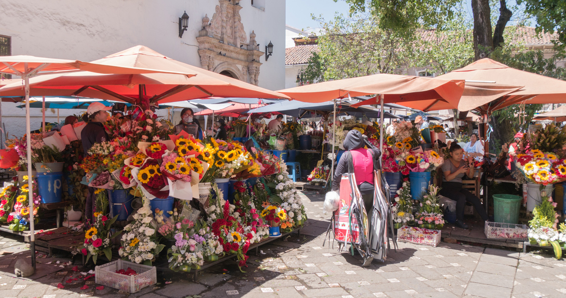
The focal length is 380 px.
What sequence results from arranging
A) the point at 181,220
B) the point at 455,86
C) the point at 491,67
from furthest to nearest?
1. the point at 491,67
2. the point at 455,86
3. the point at 181,220

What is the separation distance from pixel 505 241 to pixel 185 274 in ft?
13.6

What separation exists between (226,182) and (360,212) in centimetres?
165

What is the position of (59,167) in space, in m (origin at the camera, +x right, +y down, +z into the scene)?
(-2.99, 0.25, 5.10)

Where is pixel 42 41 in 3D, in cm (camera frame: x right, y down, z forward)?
(-695, -310, 1101)

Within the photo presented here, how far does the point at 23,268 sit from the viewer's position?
3850 millimetres

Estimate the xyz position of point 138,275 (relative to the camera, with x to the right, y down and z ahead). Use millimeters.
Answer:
(-1339, 1166, 3518)

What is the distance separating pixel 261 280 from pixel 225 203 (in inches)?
39.7

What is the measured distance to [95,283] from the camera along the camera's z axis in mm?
3689

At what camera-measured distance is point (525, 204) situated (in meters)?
5.68

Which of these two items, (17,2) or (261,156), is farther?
(17,2)

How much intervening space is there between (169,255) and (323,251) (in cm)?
199

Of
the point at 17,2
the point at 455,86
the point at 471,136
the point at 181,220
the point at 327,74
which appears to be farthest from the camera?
the point at 327,74

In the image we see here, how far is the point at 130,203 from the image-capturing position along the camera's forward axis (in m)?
4.14

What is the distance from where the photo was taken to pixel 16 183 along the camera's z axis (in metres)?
5.43

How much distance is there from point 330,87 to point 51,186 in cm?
403

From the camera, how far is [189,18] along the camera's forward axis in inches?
612

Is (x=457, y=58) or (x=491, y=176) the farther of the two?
(x=457, y=58)

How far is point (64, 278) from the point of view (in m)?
3.83

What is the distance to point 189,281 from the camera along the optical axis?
381 centimetres

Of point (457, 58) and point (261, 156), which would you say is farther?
point (457, 58)

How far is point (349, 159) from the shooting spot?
4453 mm

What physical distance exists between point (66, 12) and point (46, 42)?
1.19 meters
